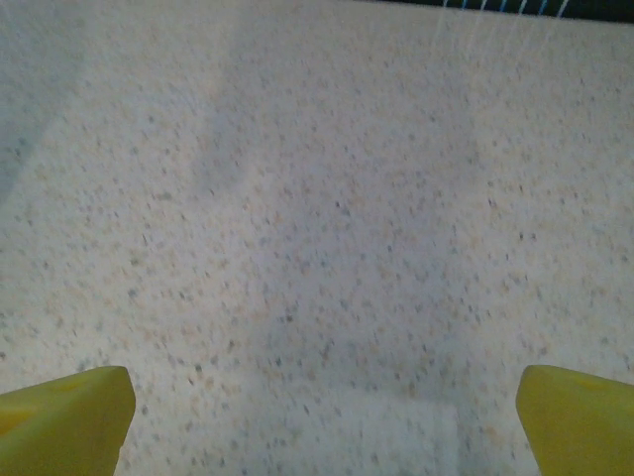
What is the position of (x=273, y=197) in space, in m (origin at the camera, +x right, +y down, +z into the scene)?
(-0.025, -0.025, 0.220)

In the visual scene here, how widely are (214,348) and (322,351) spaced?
4.6cm

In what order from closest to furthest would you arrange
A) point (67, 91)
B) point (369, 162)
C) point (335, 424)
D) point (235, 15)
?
point (335, 424)
point (369, 162)
point (67, 91)
point (235, 15)

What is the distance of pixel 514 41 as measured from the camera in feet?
1.121

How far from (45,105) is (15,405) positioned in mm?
264

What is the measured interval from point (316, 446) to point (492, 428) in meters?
0.069

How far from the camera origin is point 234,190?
222mm

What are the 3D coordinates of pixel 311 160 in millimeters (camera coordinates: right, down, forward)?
(-4, -50, 240)

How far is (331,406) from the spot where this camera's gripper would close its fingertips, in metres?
0.068

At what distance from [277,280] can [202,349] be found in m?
0.046

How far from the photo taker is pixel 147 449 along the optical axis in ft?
0.467

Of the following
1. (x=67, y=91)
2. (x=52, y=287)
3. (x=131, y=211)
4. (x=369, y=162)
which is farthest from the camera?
(x=67, y=91)

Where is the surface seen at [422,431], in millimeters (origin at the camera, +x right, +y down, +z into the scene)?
(40, 73, 149)

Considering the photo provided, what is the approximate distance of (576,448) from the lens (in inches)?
2.92

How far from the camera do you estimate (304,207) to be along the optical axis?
0.216 metres

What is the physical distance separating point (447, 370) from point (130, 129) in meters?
0.236

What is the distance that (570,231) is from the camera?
21.2 centimetres

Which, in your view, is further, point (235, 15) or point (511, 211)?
point (235, 15)

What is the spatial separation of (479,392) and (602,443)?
9.7 centimetres

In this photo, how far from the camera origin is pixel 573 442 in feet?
0.246

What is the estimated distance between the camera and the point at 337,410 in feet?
0.502

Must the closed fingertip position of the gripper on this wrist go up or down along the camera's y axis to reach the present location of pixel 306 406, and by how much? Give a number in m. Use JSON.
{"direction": "down", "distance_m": 0.030}

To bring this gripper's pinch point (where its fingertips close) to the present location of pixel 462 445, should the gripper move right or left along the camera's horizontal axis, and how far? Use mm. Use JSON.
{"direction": "right", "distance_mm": 53}

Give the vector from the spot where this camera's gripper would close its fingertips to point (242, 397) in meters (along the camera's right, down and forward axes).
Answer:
(-0.032, 0.027, 0.062)

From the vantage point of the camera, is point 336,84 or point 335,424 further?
point 336,84

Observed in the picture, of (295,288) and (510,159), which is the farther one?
(510,159)

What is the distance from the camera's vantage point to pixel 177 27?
0.337 m
